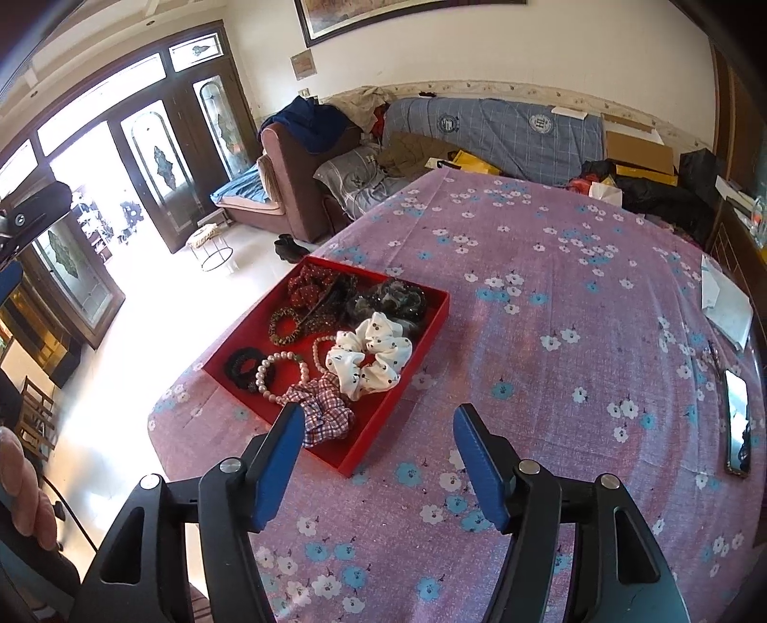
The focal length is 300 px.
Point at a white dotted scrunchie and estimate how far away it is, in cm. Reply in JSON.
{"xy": [379, 336], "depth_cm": 29.1}
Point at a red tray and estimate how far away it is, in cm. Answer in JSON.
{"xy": [374, 420], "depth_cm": 26.3}
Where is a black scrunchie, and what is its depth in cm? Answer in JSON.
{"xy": [233, 368], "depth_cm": 34.9}
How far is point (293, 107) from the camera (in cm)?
137.8
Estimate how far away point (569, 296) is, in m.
0.352
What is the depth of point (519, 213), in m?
0.511
